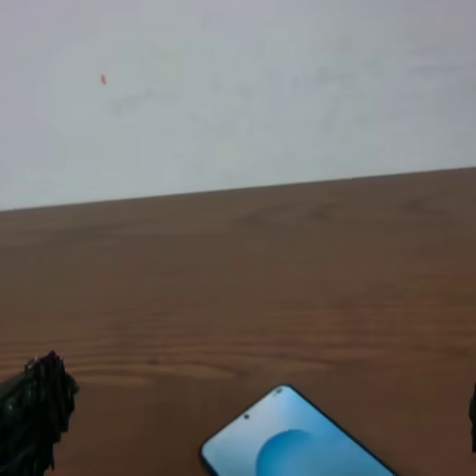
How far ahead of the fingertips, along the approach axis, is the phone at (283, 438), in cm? Around 11.0 cm forward.
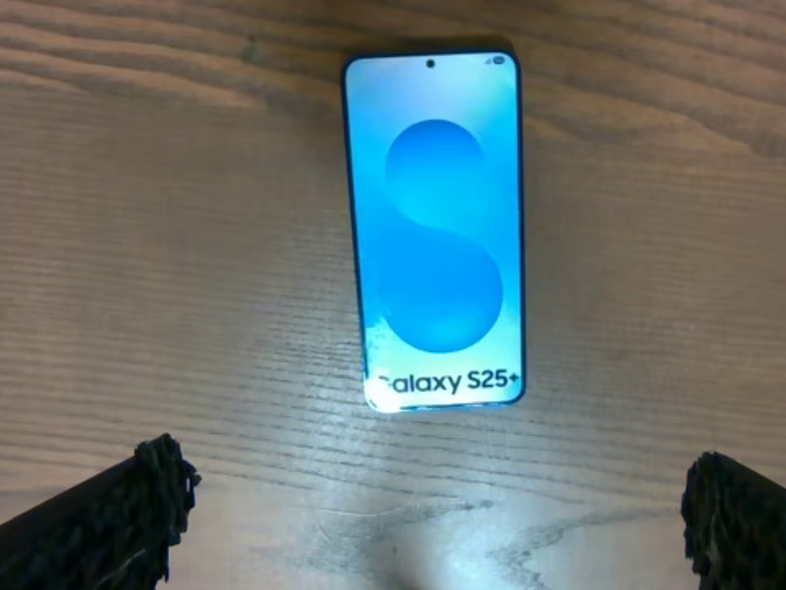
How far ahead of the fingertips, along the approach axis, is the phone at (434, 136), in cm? Around 16.0 cm forward.
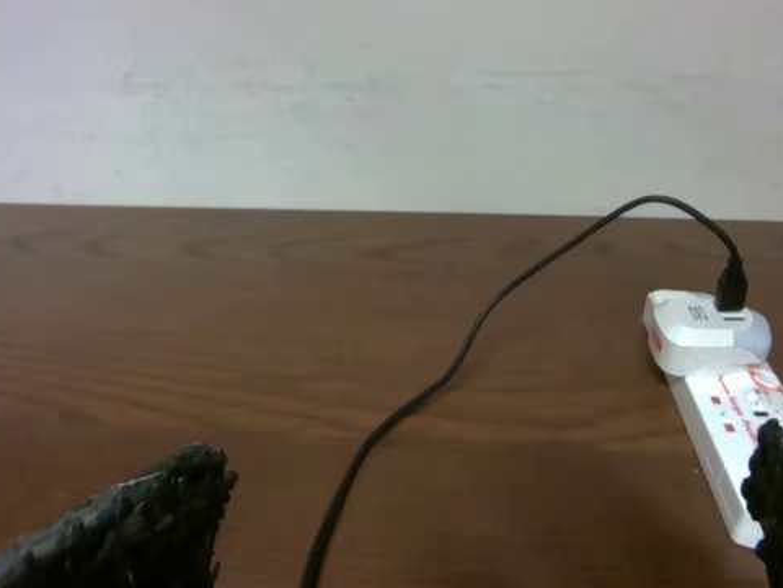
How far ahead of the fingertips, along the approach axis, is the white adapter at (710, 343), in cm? Around 20.7 cm forward.
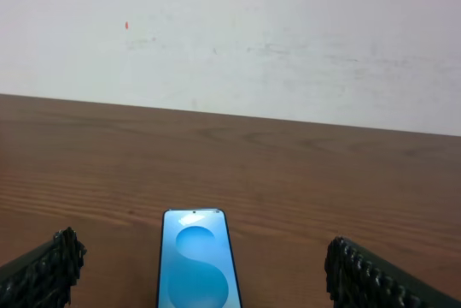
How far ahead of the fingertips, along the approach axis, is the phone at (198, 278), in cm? Around 11.2 cm forward.
